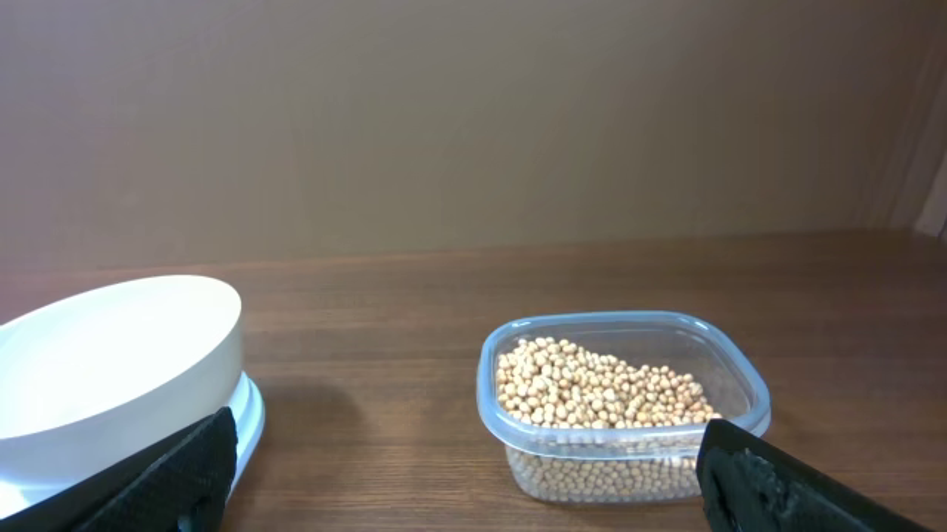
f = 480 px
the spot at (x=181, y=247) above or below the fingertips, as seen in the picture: Above.
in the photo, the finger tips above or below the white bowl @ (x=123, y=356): Below.
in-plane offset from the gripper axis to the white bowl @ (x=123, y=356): Left 10 in; down 6 in.
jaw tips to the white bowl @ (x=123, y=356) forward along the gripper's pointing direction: 9 in.
